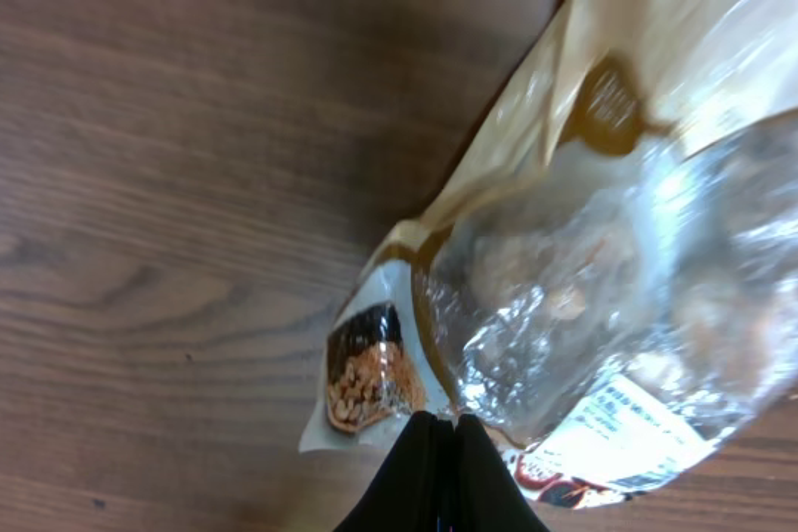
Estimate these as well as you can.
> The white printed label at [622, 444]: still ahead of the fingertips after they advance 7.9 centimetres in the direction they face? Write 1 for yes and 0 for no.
0
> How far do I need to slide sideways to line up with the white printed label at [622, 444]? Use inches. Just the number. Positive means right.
2.2
